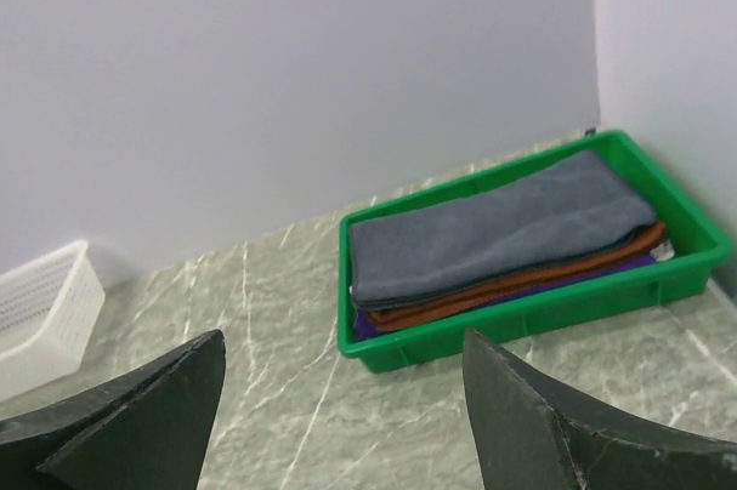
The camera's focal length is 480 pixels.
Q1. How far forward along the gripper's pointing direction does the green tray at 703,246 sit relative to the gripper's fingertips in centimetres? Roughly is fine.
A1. 22 centimetres

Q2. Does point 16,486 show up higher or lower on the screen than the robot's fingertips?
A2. lower

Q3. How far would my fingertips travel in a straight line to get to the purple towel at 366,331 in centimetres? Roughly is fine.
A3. 35 centimetres

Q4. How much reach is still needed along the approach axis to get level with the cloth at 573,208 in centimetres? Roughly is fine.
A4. 30 centimetres

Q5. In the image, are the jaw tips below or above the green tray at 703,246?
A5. below

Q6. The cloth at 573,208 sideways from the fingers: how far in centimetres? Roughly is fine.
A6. right: 23 centimetres

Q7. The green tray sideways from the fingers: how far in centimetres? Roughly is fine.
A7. right: 32 centimetres

